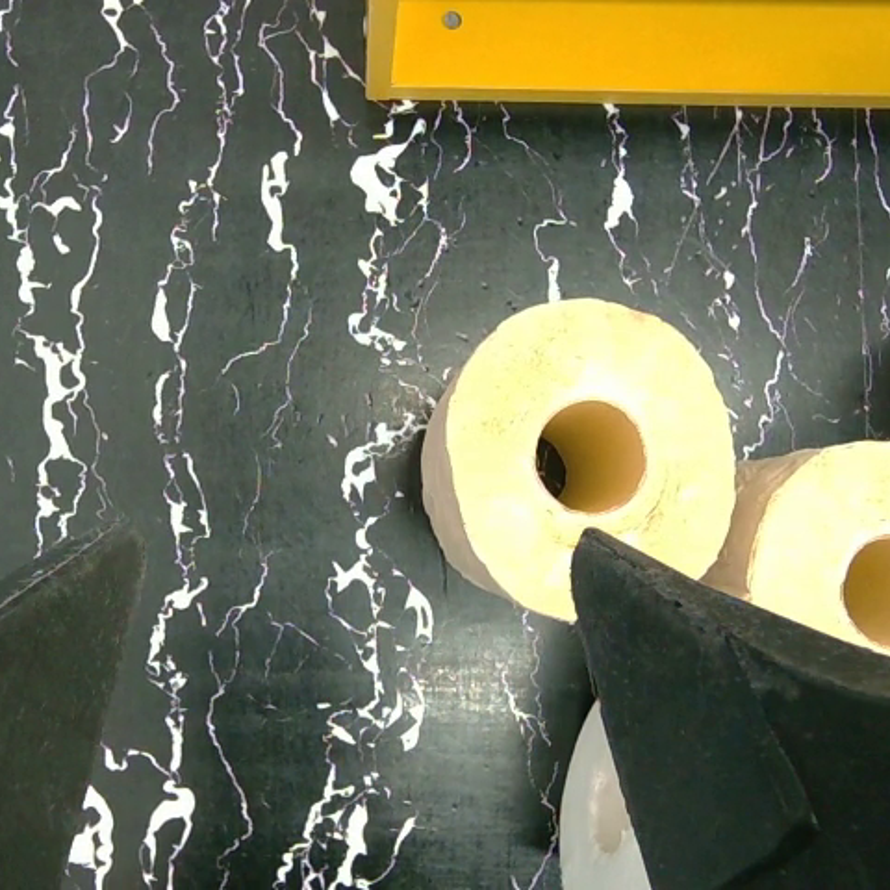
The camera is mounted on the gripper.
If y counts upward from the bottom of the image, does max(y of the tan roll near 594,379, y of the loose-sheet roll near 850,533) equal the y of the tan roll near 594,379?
yes
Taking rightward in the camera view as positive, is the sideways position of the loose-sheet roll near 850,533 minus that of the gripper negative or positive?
positive
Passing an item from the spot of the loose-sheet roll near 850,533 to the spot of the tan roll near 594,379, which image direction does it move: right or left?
left
